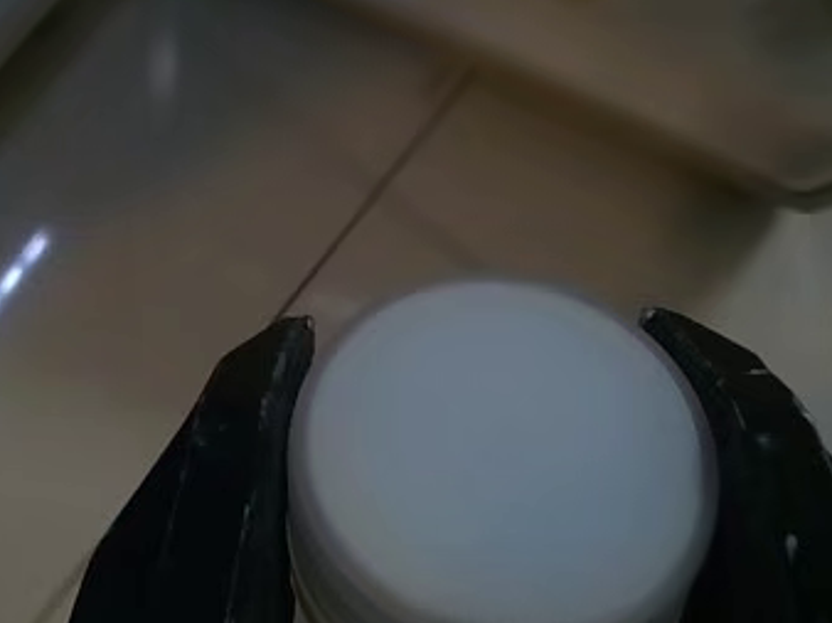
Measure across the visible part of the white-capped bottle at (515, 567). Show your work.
Real size ≈ 3.1 cm
Opposite edges: (293, 557), (692, 576)
Apparent size = √((692 - 293)² + (576 - 557)²) = 399 px
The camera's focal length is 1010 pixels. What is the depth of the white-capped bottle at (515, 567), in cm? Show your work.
Depth = focal length · real size / apparent size = 1010 · 3.1 / 399 = 7.8 cm
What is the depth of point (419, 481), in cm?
7.8
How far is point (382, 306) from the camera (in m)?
0.091
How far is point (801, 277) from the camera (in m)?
0.838
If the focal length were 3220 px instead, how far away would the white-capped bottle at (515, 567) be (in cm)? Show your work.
Depth = focal length · real size / apparent size = 3220 · 3.1 / 399 = 25.0 cm
